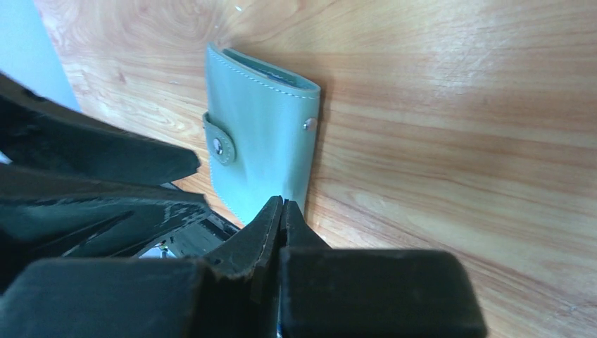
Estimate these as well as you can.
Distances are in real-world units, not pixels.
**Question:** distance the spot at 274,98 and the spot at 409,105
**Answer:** 56 millimetres.

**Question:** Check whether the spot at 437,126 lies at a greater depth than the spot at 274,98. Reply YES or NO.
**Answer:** NO.

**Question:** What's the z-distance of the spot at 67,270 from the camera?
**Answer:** 33 millimetres.

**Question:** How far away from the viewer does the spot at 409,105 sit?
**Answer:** 106 millimetres.

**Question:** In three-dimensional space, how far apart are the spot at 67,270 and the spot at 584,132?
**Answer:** 109 millimetres.

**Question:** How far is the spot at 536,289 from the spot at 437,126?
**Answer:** 63 millimetres.

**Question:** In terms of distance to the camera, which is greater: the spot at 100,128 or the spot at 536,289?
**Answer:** The spot at 100,128.

